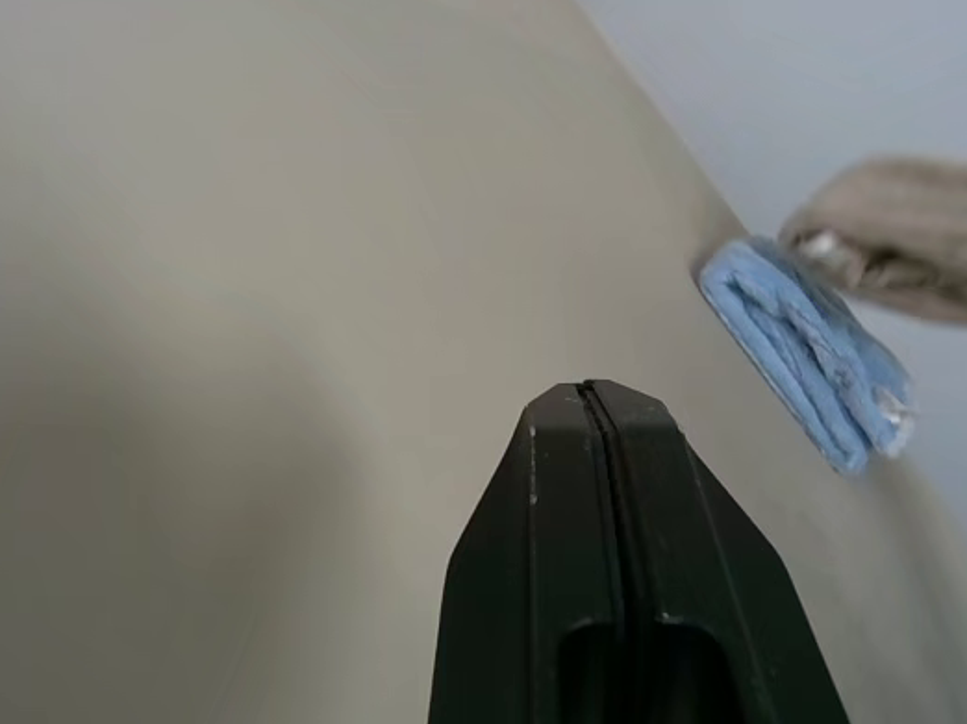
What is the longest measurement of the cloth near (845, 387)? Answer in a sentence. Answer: Physically, the cloth near (845, 387) is about 18.4 cm in length.
